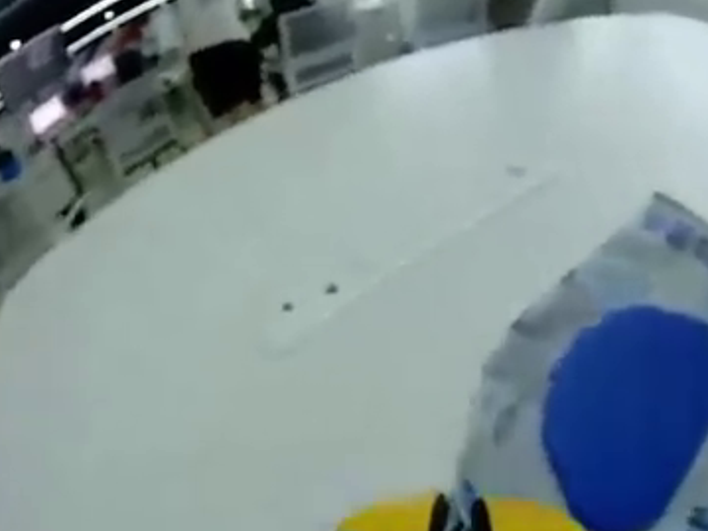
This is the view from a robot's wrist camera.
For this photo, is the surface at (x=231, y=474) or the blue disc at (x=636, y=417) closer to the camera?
the blue disc at (x=636, y=417)
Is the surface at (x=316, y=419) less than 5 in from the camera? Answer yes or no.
no
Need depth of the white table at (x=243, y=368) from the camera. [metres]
0.268 m
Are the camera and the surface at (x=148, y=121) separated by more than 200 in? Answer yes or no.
no
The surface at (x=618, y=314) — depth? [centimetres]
15.4 cm
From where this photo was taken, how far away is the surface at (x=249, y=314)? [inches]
12.1 in
